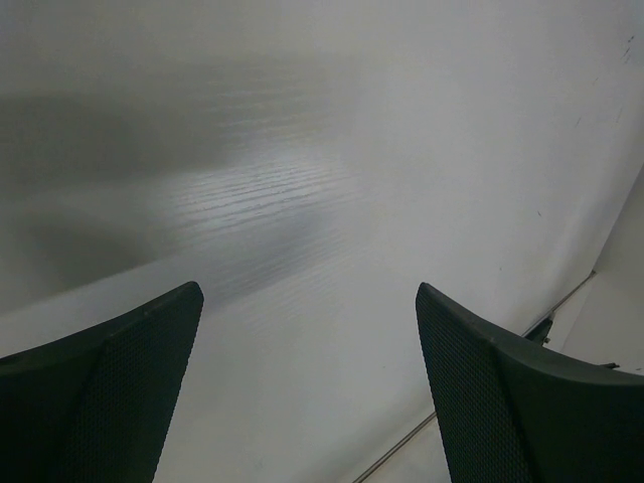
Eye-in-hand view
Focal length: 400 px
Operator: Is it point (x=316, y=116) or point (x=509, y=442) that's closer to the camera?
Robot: Point (x=509, y=442).
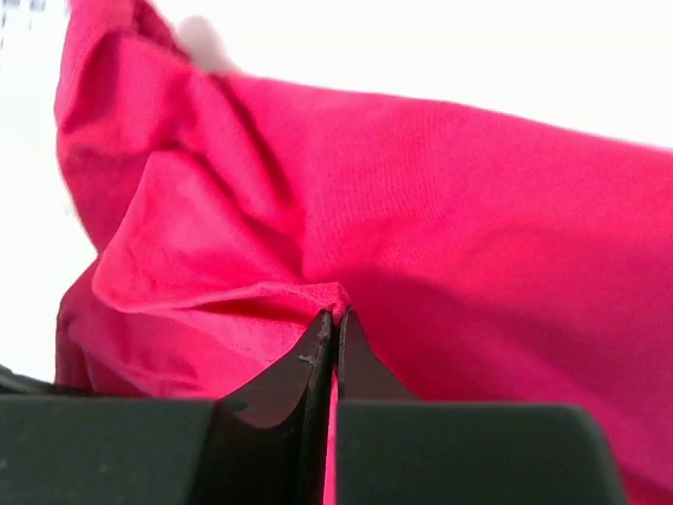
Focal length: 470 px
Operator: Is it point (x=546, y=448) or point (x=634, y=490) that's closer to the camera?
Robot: Point (x=546, y=448).
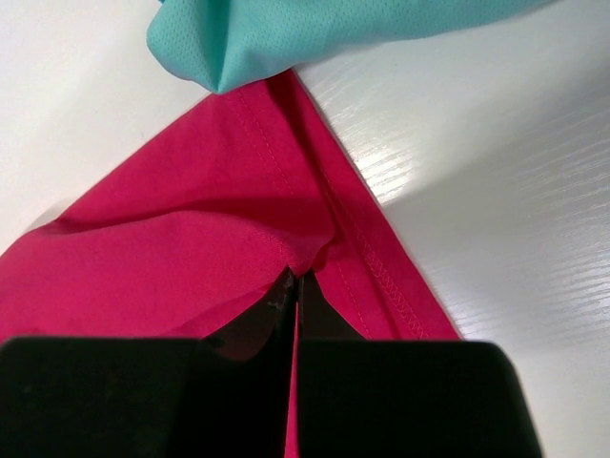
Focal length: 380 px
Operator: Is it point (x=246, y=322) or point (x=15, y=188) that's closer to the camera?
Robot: Point (x=246, y=322).
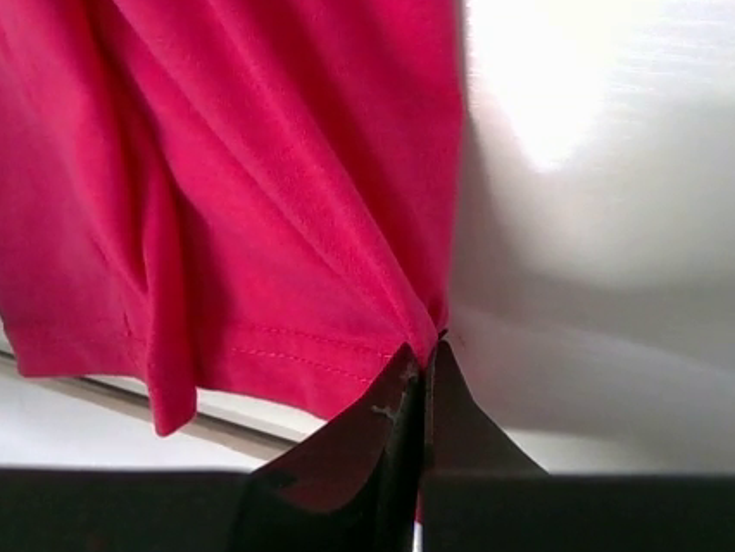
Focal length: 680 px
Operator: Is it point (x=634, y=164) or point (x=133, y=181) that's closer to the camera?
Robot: Point (x=634, y=164).
